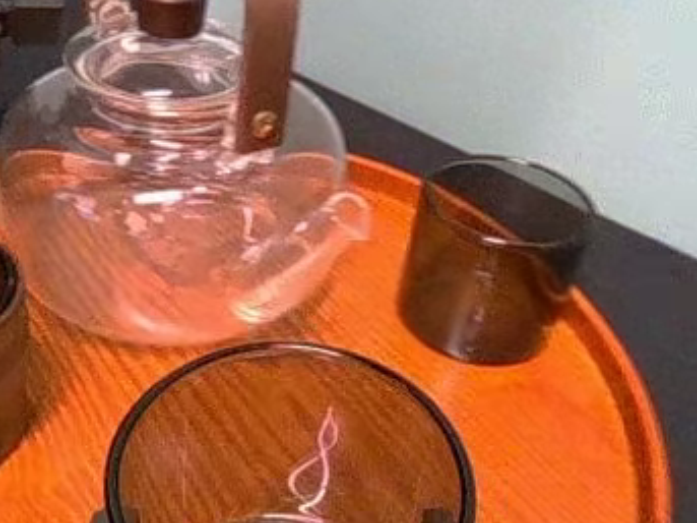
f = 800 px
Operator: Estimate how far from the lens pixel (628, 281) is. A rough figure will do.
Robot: That's 39 centimeters.
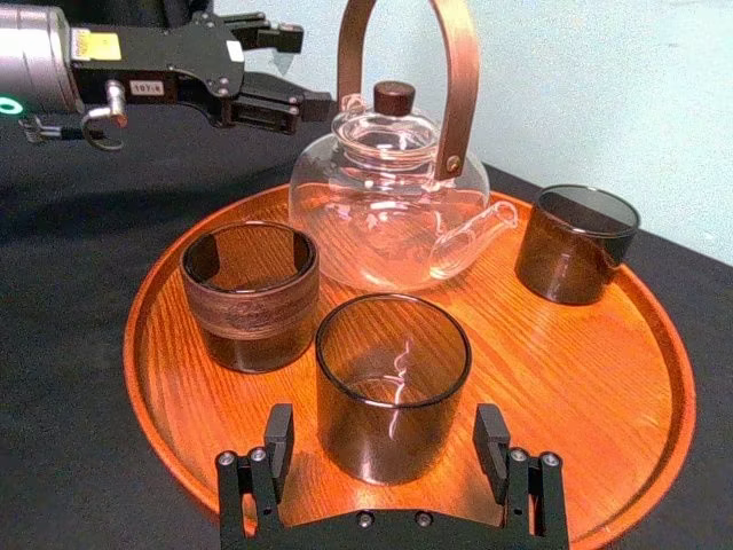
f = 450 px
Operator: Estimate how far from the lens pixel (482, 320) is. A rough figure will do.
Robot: That's 29 centimeters.
